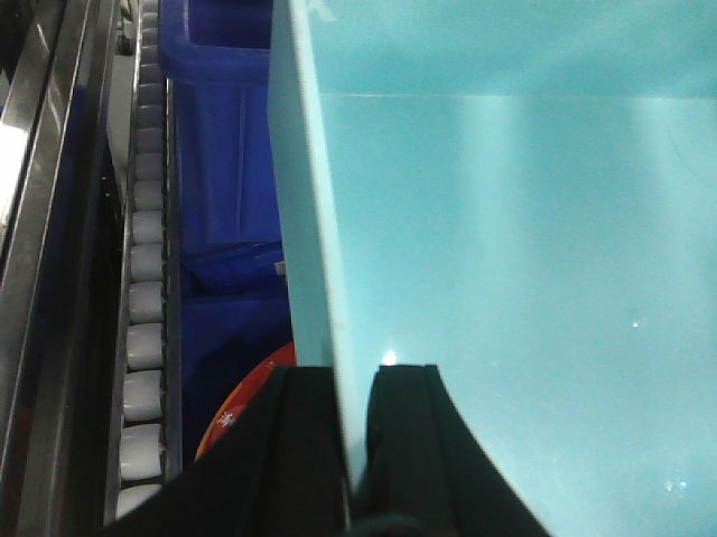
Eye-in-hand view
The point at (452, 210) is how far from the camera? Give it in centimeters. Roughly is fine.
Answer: 23 cm
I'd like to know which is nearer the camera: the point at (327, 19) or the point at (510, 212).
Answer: The point at (327, 19)
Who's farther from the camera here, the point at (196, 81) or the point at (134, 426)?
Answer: The point at (134, 426)
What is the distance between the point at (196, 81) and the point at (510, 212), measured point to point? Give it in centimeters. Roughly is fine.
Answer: 19 cm
